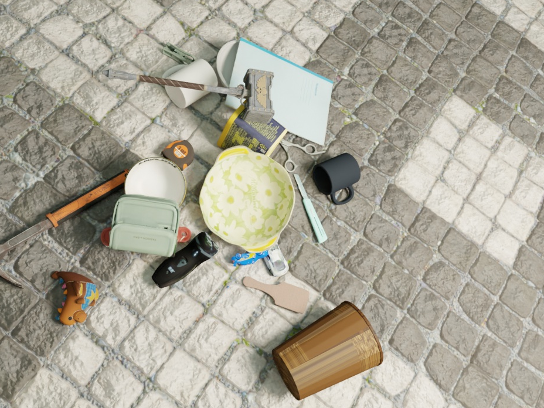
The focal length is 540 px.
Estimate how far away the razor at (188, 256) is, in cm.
102.9
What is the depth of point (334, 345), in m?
0.931
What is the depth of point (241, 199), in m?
1.058
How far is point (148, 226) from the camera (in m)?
0.961
